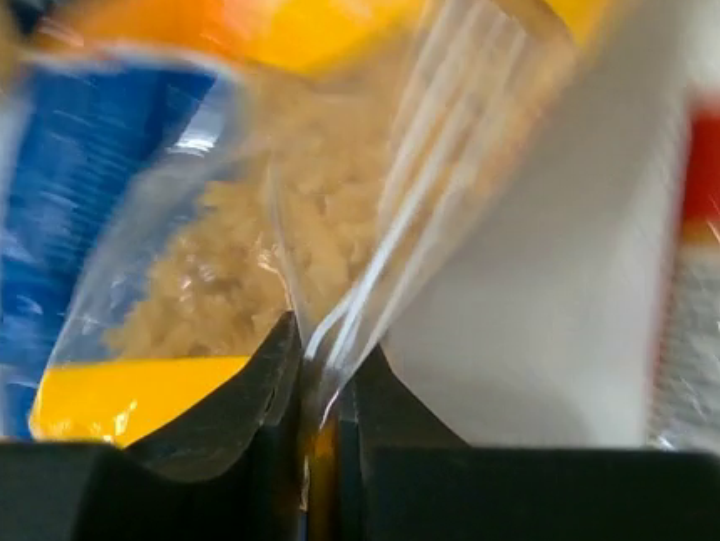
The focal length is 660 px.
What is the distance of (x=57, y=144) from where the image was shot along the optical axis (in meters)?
0.302

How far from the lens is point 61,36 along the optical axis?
33.2 centimetres

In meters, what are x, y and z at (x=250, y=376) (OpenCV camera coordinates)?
(-0.017, 0.016, 0.104)

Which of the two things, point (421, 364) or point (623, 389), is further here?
point (421, 364)

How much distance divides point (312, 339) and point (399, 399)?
3.4 centimetres

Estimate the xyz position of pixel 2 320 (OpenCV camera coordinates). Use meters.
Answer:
(-0.172, 0.024, 0.313)

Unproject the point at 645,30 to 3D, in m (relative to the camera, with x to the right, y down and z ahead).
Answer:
(0.114, -0.096, 0.259)

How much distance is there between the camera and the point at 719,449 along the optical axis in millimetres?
222

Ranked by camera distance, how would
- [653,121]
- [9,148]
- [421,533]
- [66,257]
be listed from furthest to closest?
[9,148], [66,257], [653,121], [421,533]

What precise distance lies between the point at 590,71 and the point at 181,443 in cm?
24.4

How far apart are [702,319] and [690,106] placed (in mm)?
83

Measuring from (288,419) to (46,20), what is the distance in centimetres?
35.0

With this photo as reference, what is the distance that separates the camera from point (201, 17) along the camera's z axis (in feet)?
0.910

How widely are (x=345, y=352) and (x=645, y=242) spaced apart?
0.183 meters

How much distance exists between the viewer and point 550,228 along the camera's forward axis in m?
0.271

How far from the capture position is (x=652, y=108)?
25.7 centimetres

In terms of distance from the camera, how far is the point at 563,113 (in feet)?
0.886

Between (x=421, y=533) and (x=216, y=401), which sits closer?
(x=421, y=533)

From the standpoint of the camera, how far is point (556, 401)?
267 mm

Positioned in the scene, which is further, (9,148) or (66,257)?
(9,148)

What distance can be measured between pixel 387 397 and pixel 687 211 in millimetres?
193

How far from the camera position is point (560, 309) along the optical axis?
26.8 centimetres

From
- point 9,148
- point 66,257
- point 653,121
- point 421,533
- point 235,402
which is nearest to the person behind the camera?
point 421,533
